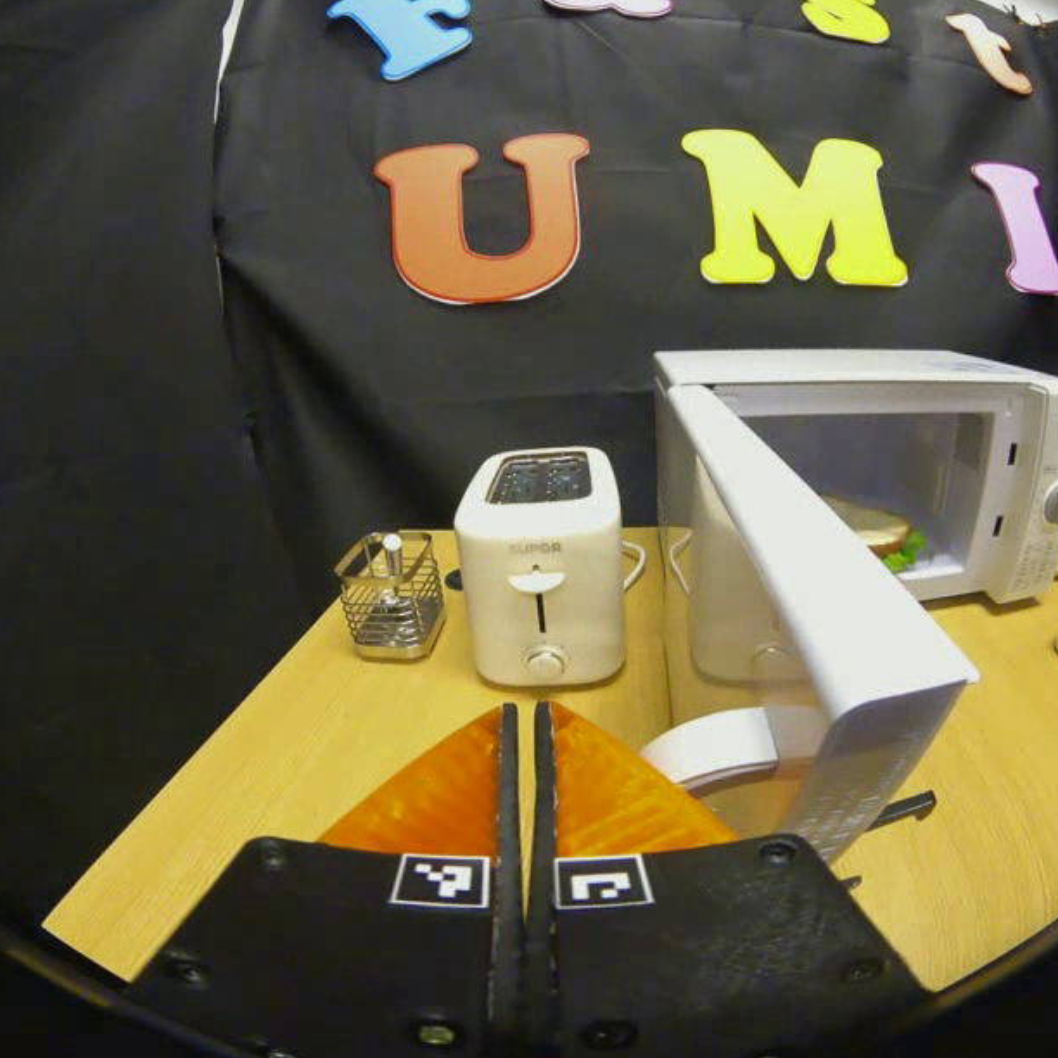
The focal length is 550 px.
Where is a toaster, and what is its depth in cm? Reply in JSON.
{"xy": [541, 507], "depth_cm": 37.0}
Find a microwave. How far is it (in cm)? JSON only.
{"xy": [927, 443], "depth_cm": 46.0}
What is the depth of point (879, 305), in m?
0.68
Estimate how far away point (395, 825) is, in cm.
8.1
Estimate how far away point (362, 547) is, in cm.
43.2
